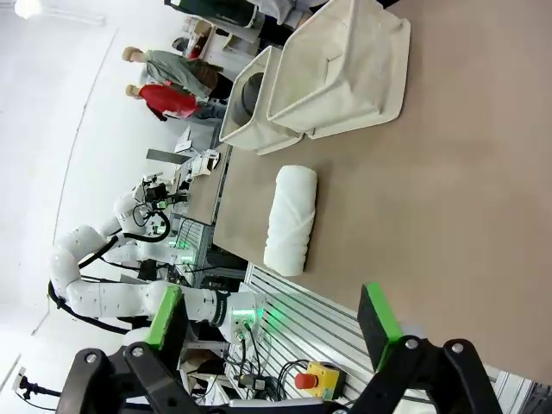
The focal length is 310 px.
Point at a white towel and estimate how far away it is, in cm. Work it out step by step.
Location: (291, 213)
Edges: (281, 274), (301, 166)
Apparent span = sqrt((301 - 281)**2 + (274 - 166)**2) = 110 px
Physical span ~ 21.3 cm
Distance = focal length * physical span / apparent span = 310 * 21.3 / 110 = 60.0 cm
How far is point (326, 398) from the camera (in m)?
0.605
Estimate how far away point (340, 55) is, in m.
0.645
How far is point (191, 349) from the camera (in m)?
2.144
